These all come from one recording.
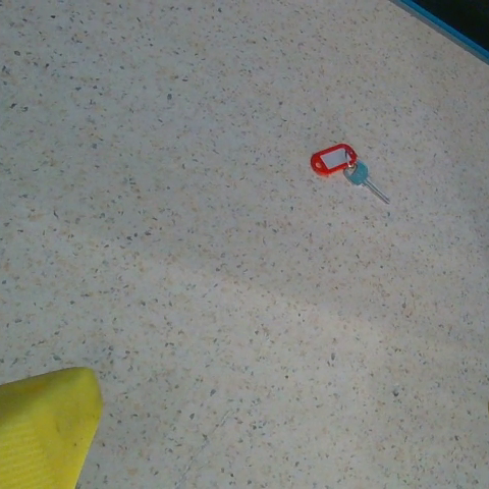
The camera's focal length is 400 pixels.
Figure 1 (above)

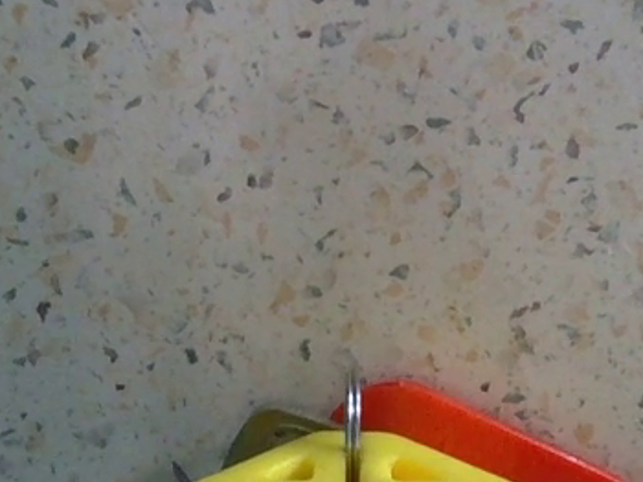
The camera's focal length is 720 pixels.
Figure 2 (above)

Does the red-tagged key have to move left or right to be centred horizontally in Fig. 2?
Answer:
Left.
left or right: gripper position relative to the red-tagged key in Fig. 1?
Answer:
Left.
